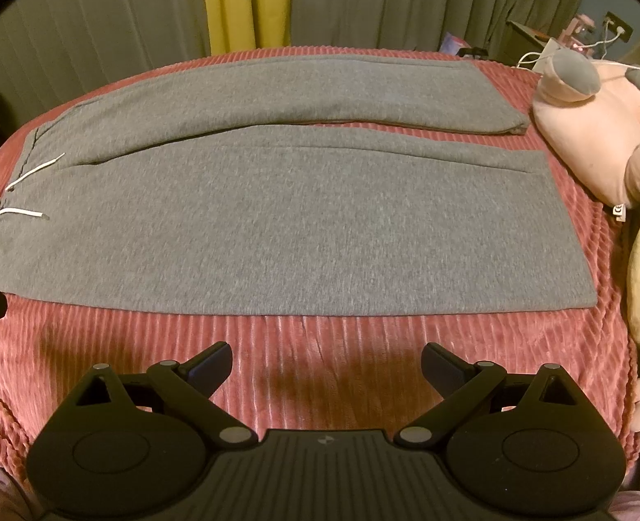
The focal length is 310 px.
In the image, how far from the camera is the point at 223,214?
302mm

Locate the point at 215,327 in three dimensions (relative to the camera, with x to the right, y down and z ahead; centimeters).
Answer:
(-9.3, 5.8, 25.2)

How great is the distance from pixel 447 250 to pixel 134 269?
0.324 m

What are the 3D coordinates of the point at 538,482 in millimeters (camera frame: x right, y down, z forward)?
(40, 40, 33)

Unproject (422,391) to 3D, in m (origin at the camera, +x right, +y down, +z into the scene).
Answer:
(0.086, 0.109, 0.229)

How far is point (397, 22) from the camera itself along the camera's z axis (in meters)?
0.970

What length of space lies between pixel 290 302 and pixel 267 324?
2.7 centimetres

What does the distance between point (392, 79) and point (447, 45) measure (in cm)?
90.1

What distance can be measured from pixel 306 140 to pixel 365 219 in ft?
0.437

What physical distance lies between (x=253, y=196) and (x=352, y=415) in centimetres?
23.4

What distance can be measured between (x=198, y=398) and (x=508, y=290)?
310mm

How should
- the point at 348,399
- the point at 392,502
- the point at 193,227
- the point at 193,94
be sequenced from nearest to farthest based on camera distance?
the point at 392,502 → the point at 348,399 → the point at 193,227 → the point at 193,94

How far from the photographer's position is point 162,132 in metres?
0.351

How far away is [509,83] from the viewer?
0.499 meters

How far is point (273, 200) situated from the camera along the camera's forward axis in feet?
1.021

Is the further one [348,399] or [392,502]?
[348,399]

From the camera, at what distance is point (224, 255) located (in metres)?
0.280

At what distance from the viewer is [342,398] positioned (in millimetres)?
226

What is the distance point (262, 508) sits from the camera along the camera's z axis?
0.036 m

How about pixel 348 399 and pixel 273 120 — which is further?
pixel 273 120

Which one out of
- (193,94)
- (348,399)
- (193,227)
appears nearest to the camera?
(348,399)

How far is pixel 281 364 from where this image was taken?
23.8 cm

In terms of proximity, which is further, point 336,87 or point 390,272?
point 336,87
